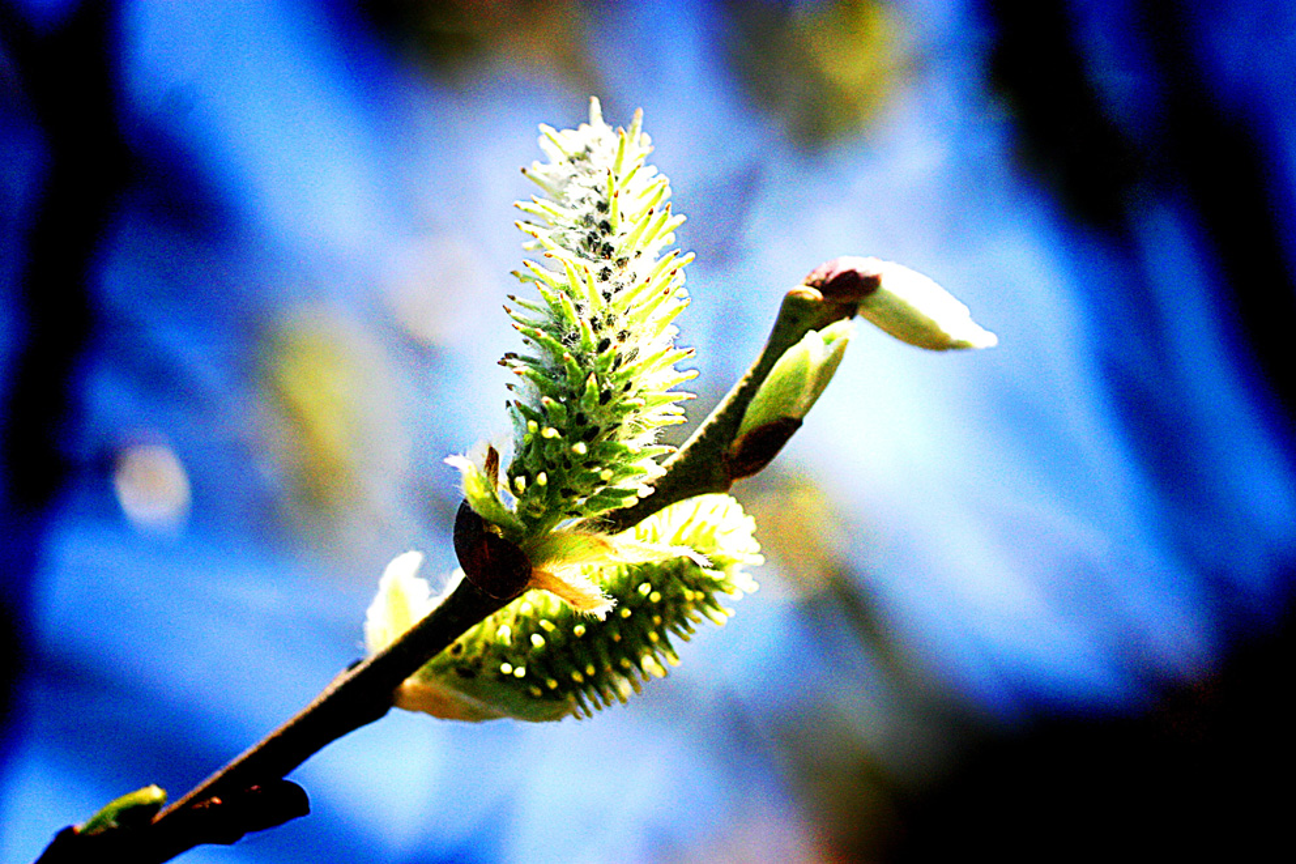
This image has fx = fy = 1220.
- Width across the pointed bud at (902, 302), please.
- 0.5cm
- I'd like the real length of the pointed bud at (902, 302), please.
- 1.4cm
